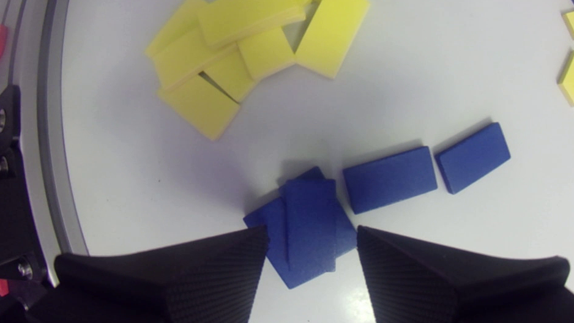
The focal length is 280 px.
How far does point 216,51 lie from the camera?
0.394 ft

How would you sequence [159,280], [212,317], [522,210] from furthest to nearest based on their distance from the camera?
[522,210]
[212,317]
[159,280]

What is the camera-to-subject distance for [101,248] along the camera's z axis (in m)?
0.145

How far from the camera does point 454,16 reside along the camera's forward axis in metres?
0.118

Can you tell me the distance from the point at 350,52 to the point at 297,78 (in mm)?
29

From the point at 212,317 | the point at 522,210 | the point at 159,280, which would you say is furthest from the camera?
the point at 522,210

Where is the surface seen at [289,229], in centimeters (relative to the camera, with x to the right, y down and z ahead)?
(0.1, 3.0, 12.0)

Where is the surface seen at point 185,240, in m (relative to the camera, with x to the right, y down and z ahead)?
(-0.054, 0.041, 0.138)

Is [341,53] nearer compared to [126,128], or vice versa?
[341,53]

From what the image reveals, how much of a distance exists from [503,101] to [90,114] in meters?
0.243

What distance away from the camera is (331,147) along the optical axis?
0.419ft

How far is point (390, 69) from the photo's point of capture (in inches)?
4.85

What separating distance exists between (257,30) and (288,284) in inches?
4.62

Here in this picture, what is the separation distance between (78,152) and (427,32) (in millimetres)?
217

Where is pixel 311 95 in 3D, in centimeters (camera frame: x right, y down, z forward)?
(1.1, -3.1, 12.8)

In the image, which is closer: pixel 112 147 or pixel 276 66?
pixel 276 66

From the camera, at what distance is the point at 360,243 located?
126mm

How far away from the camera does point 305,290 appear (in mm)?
132

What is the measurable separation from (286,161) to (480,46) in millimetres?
123

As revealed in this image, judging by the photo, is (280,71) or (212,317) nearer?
(212,317)

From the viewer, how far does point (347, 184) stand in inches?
4.83

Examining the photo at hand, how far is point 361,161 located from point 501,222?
0.297 ft

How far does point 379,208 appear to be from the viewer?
127mm
